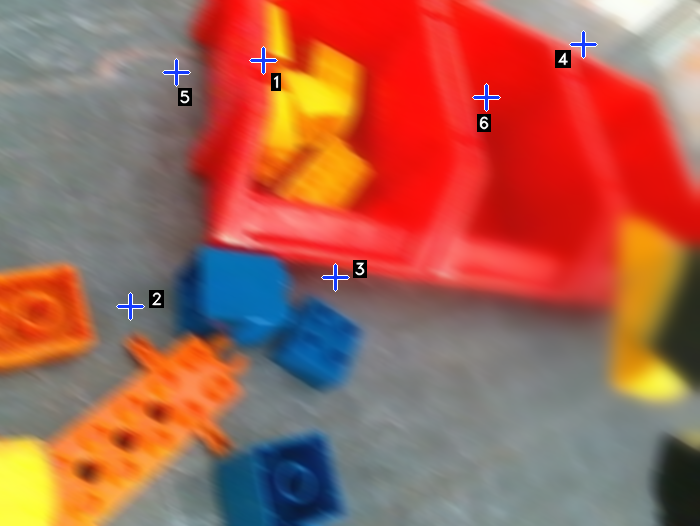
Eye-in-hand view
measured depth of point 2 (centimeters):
26.5
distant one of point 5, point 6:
point 6
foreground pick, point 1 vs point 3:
point 1
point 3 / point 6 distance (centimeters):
20.7
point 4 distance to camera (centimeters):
65.2
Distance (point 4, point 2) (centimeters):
57.7
